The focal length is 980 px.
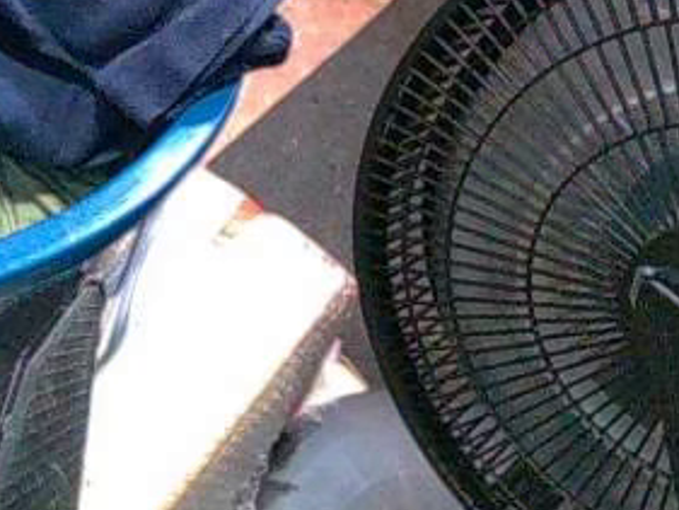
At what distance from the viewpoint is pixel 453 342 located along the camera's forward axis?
1.612ft

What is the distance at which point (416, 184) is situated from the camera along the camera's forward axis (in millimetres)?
467

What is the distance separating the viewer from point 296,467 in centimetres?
84.8

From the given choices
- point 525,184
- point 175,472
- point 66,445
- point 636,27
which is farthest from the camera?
point 175,472

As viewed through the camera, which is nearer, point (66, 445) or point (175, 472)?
point (66, 445)

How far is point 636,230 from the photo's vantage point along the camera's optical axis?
1.369 feet

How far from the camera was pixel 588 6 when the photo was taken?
0.395 m

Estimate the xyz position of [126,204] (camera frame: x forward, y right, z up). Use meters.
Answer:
(0.302, -0.067, 0.016)

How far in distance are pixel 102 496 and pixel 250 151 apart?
53.8 cm

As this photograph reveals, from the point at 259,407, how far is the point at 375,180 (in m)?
0.236

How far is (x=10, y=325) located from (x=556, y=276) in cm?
37.3

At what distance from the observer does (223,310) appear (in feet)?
2.185

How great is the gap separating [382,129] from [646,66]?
12.3 cm

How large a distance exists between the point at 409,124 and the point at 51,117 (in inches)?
6.96

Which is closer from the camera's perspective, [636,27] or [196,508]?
[636,27]

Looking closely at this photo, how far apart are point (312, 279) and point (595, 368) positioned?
0.953 ft

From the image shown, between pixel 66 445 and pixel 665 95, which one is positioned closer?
pixel 66 445

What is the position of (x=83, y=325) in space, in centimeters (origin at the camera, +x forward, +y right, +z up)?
(10.6, -2.8, -0.8)

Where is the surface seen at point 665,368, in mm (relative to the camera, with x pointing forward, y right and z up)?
(112, 36, -12)

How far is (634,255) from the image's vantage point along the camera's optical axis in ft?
1.384

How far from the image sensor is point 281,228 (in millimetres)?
724

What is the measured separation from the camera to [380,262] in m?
0.492

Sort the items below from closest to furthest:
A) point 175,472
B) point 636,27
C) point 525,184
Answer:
point 636,27 → point 525,184 → point 175,472
